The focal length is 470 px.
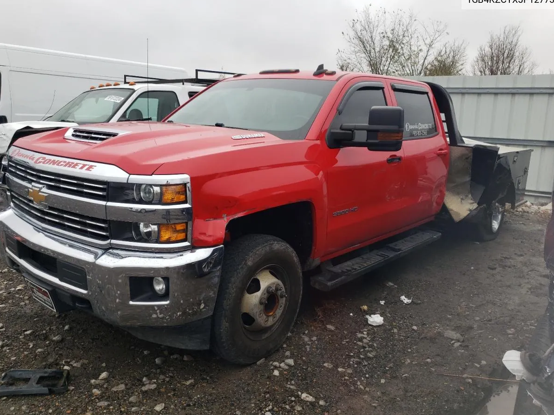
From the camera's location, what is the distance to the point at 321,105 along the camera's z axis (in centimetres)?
352

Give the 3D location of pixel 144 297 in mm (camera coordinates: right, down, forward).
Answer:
(-702, 480, 2503)

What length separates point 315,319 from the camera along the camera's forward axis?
3.78 m

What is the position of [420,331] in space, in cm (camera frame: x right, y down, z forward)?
(111, 97, 368)

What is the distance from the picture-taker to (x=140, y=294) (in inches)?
98.8

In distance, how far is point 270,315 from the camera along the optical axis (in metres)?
3.09

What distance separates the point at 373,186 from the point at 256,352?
1638 millimetres

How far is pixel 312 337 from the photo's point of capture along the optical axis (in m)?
3.49

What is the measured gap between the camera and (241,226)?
3146 millimetres

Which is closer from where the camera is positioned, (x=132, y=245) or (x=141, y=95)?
(x=132, y=245)

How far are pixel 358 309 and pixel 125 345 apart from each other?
1900 mm

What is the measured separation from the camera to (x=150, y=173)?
2432 millimetres

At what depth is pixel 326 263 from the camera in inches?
151

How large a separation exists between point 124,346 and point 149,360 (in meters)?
0.26

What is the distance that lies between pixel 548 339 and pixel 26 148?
134 inches

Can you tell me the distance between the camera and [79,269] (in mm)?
2558

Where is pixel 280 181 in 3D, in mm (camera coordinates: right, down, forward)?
(25, -165, 2964)

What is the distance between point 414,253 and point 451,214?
798mm

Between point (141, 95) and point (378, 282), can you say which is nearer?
point (378, 282)

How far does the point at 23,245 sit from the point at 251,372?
164 centimetres

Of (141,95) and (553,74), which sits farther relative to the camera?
(553,74)

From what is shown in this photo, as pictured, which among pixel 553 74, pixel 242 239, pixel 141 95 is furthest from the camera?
pixel 553 74

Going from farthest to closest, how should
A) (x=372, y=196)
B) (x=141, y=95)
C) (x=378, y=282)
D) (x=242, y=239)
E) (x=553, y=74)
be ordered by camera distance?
(x=553, y=74) > (x=141, y=95) > (x=378, y=282) > (x=372, y=196) > (x=242, y=239)
